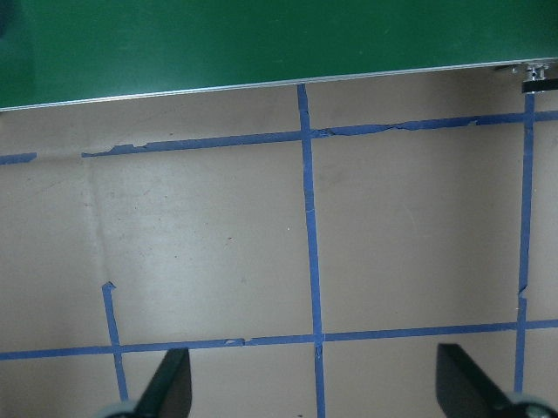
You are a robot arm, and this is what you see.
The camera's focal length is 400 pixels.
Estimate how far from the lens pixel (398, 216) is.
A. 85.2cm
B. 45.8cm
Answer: B
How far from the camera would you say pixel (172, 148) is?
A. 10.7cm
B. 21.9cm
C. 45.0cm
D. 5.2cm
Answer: C
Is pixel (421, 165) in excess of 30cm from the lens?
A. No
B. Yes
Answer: B
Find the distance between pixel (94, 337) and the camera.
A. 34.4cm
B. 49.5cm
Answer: B
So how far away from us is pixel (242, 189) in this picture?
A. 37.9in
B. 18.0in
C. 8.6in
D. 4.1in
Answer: B
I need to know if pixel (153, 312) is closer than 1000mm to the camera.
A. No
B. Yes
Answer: B
